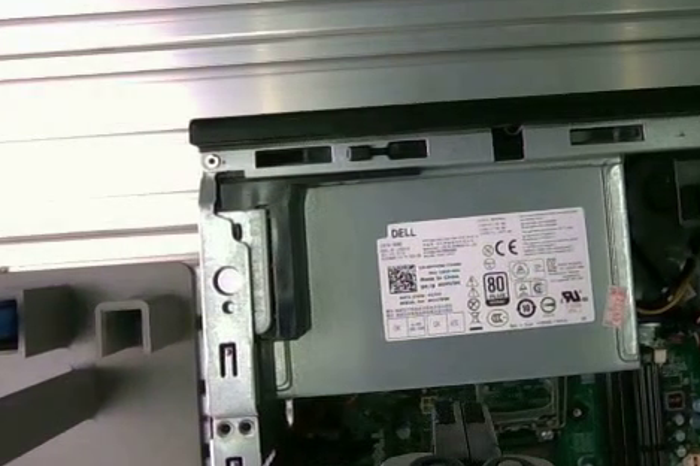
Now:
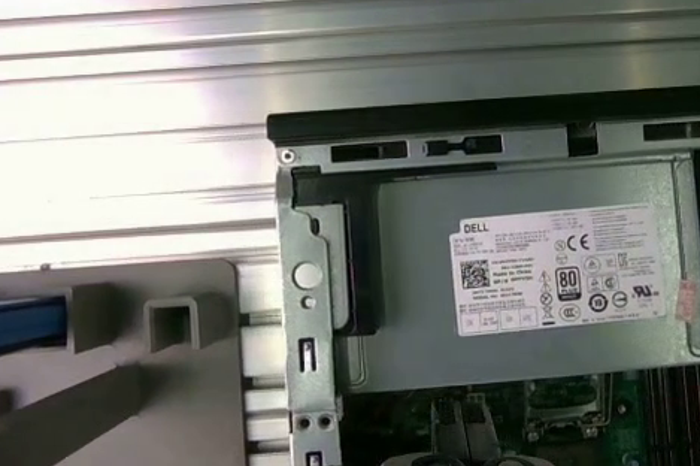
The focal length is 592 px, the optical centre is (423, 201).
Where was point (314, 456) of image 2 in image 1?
[234, 462]
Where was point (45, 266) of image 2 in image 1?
[3, 269]
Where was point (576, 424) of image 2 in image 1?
[531, 428]
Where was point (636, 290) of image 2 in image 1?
[565, 295]
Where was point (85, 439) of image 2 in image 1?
[33, 443]
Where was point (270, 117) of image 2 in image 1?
[194, 122]
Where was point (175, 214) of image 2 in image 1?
[133, 216]
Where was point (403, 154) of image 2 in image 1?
[328, 159]
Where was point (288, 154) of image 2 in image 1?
[212, 159]
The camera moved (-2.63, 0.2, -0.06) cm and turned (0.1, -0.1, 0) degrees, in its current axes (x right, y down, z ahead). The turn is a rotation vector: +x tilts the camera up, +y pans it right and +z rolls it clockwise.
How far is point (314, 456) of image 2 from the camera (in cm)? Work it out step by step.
In image 1: (234, 462)
Lens distortion: small
Corrected for the turn = (234, 462) rotated by (-0.1, 0.1, 0) degrees = (235, 463)
Shift in x = 235 - 314 = -79 px
Pixels from centre = 235 - 423 = -188 px
Depth = (focal length × move right - pixels from centre × move ahead) / shift = (592 × (-2.63) - (-188) × (-0.06)) / (-79) = (-1556.96 - 11.28) / (-79) = -1568.24 / (-79) = 19.9 cm
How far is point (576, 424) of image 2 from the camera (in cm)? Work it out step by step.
In image 1: (531, 428)
Lens distortion: small
Corrected for the turn = (531, 428) rotated by (-0.1, 0.1, 0) degrees = (532, 429)
Shift in x = 532 - 576 = -44 px
Pixels from centre = 532 - 423 = 109 px
Depth = (focal length × move right - pixels from centre × move ahead) / shift = (592 × (-2.63) - 109 × (-0.06)) / (-44) = (-1556.96 - (-6.54)) / (-44) = -1550.42 / (-44) = 35.2 cm
